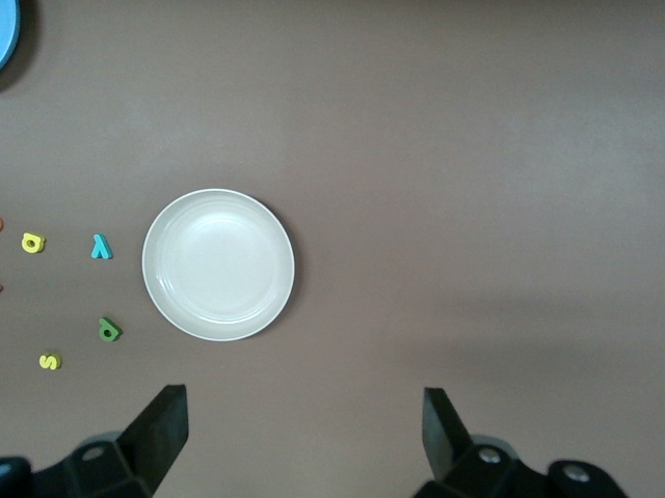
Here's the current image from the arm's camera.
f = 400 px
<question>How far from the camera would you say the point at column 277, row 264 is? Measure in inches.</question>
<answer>20.6in.</answer>
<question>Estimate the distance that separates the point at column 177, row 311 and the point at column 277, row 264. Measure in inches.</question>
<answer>5.9in.</answer>
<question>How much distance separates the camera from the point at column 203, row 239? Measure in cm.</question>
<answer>53.1cm.</answer>
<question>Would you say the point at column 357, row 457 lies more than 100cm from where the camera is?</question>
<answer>No.</answer>
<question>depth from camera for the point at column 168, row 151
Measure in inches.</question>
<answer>20.6in.</answer>
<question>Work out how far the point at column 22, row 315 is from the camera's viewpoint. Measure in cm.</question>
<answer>56.0cm.</answer>
